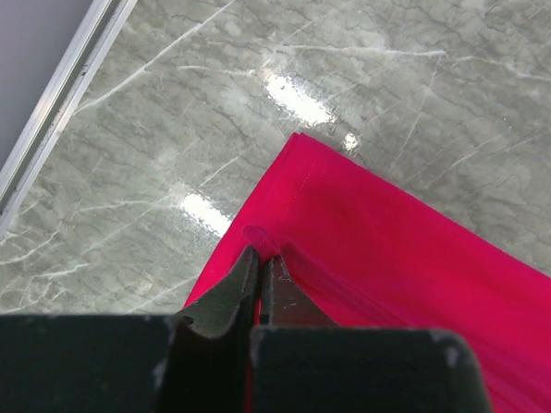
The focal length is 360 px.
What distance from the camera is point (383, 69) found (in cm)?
20.3

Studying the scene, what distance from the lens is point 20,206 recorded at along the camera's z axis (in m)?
0.245

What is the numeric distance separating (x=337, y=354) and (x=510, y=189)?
0.219m

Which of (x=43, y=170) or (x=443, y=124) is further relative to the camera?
(x=43, y=170)

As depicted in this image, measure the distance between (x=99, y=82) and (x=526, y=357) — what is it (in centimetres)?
30.7

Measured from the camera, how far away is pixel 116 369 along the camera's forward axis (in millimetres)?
31

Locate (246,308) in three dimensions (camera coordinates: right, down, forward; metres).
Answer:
(-0.007, 0.024, 0.086)

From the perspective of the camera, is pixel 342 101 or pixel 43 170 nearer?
pixel 342 101

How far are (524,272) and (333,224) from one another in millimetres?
116

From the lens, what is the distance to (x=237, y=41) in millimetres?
209

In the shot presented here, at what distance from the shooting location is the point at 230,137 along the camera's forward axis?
21.9cm

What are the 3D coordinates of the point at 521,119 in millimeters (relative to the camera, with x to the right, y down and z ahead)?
(137, -48, 198)

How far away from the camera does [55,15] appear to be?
0.224m

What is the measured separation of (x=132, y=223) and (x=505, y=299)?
0.235m

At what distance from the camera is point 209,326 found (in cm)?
7.1

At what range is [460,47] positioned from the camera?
0.196 m

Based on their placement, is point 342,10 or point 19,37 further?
point 19,37

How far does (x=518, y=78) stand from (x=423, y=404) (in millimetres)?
223

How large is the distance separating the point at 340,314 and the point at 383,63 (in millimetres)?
147

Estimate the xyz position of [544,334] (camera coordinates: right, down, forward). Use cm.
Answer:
(15.9, 7.5, 20.8)

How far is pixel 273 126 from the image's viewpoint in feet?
0.706
